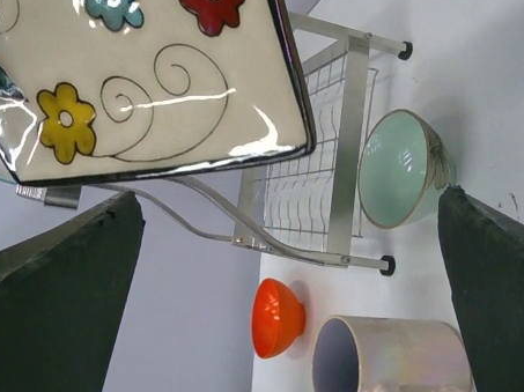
Is the straight-line distance from the robot's fingertips to the bowl at (406, 174) more than 20 centimetres? Answer: yes
Keeping the flowered plate at (131, 74) where it is, which way must the bowl at (406, 174) be moved to reach it, right or left? Answer: left
Would 20 centimetres of travel straight ahead put the fingertips short of the flowered plate at (131, 74)? Answer: no
With the bowl at (406, 174) as the reference, is the flowered plate at (131, 74) down or up on screen? Answer: up
